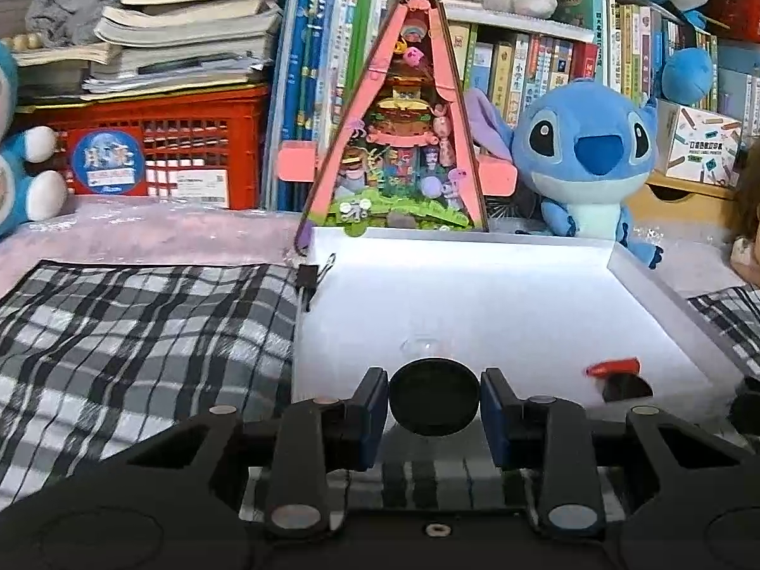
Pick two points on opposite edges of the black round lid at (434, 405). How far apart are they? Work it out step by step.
Real span ≈ 2.8 cm
Edges: (434, 358), (434, 436)
Span in the image = 436 − 358 = 78 px
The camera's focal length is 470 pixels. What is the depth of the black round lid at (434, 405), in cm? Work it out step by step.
Distance = focal length × real span ÷ span in the image = 470 × 2.8 ÷ 78 = 16.9 cm
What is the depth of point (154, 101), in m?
0.398
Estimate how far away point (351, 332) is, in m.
0.314
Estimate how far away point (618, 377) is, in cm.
29.4
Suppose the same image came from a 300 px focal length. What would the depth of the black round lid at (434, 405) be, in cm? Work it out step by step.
Distance = focal length × real span ÷ span in the image = 300 × 2.8 ÷ 78 = 10.8 cm
